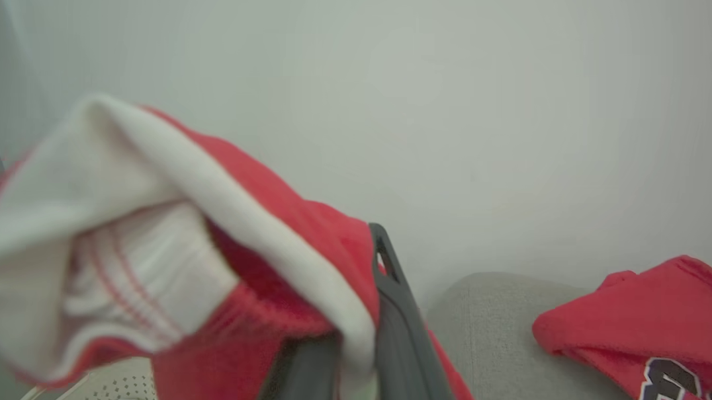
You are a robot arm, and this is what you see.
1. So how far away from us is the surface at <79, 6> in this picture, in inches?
The camera is 27.1 inches from the surface at <79, 6>.
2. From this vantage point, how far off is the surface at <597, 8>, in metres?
It's roughly 0.422 metres from the lens.
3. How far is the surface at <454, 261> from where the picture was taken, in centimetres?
Roughly 61.4 centimetres.
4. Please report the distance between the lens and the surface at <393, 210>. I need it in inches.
24.3 inches, roughly.
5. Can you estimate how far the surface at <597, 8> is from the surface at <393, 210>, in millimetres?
About 427 millimetres apart.
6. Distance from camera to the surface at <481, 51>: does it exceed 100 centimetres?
no
